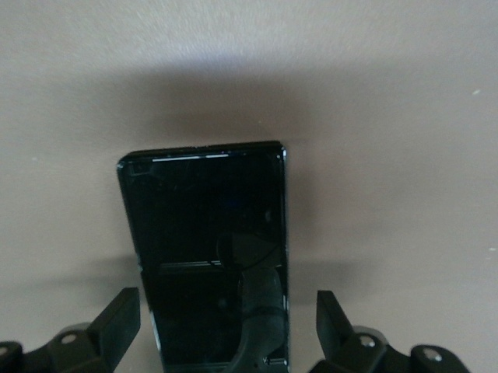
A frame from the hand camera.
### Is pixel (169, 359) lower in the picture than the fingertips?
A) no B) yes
B

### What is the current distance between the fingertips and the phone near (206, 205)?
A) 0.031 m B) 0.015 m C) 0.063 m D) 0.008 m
C

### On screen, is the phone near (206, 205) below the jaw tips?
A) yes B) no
B

